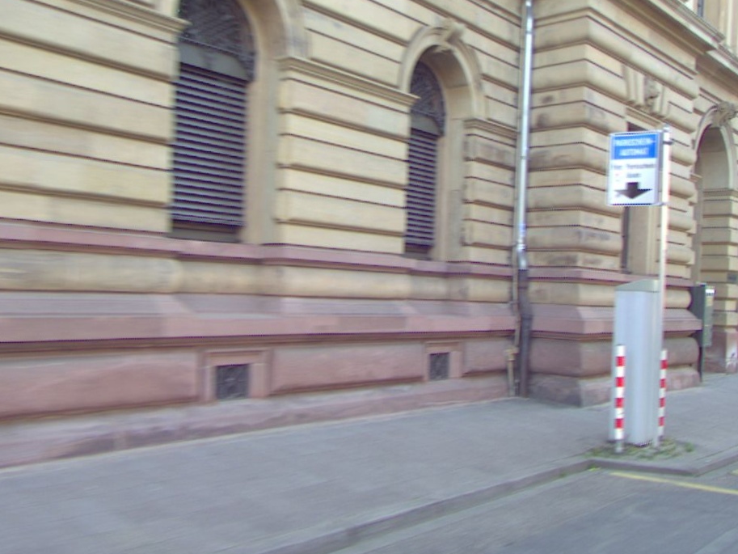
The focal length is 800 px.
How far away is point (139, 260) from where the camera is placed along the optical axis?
656 centimetres

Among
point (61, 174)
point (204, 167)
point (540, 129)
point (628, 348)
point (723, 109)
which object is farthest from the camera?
point (723, 109)

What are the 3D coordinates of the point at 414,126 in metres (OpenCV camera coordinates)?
(0.55, -1.85, 10.45)

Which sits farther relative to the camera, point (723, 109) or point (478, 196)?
point (723, 109)

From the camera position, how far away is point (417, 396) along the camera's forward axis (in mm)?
9423

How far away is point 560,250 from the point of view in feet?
37.2

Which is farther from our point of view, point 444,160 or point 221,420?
point 444,160

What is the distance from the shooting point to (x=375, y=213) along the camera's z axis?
9.06 m

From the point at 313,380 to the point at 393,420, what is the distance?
0.97 metres

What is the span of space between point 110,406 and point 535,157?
7284mm

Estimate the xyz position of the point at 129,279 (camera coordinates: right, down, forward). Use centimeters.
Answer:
(-199, 2, 648)

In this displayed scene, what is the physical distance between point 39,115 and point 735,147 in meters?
14.7

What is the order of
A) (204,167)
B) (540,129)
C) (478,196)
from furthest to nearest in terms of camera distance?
1. (540,129)
2. (478,196)
3. (204,167)

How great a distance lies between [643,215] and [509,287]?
10.9 ft

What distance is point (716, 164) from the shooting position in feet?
56.2

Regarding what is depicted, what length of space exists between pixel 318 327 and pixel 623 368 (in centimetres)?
307

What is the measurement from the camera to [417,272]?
33.8 ft

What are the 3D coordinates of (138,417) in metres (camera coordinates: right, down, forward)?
(-1.91, 1.12, 6.45)

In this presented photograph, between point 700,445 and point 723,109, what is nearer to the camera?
point 700,445

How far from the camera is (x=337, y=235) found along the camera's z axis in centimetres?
862

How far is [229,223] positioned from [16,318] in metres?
2.97

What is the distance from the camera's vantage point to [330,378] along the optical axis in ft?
27.0

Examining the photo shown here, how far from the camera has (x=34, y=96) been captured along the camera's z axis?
19.2ft
